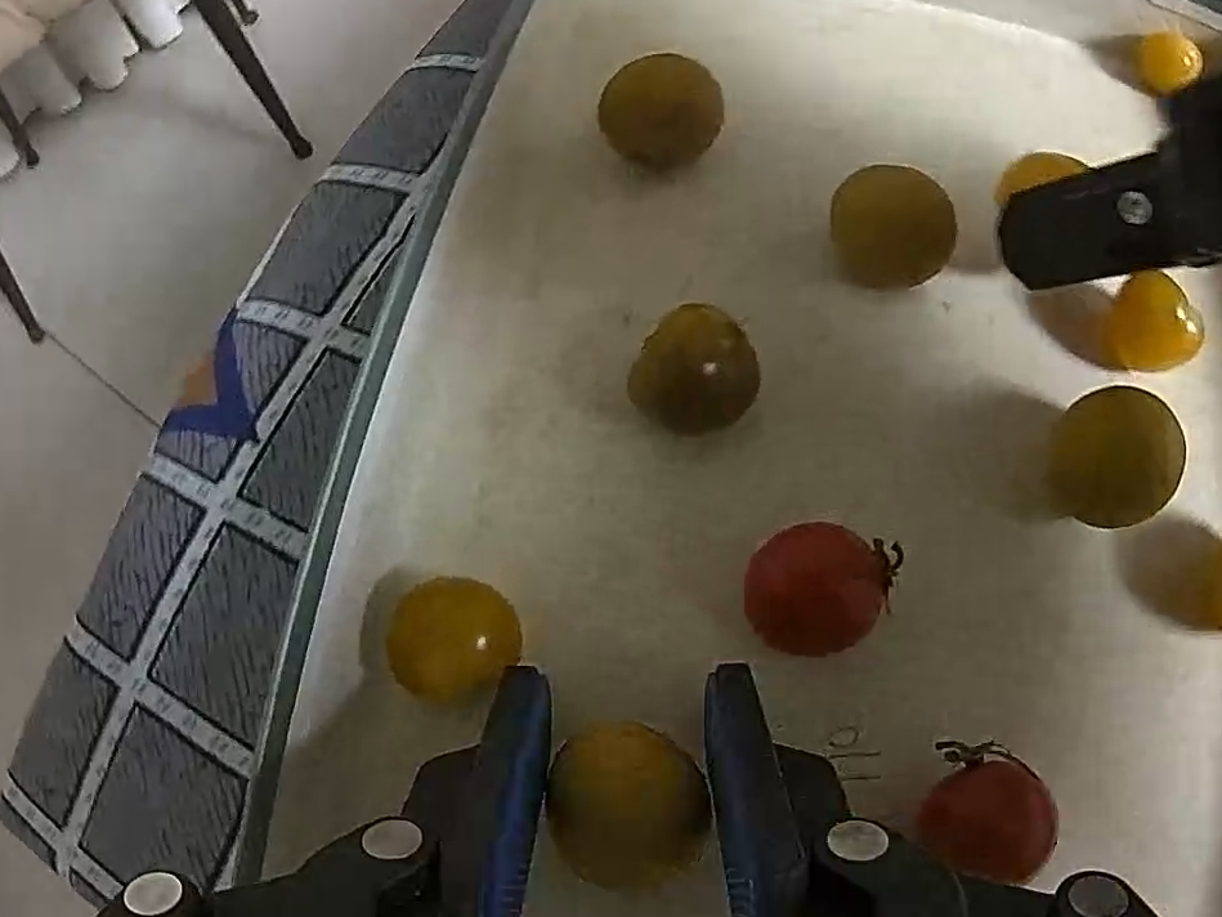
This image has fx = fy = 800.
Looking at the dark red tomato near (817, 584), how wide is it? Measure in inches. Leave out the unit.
0.9
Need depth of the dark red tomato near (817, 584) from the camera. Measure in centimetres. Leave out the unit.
11.5
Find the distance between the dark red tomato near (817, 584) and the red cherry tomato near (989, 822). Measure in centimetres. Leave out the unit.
4.6
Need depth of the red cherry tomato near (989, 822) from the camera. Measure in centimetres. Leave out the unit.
10.3
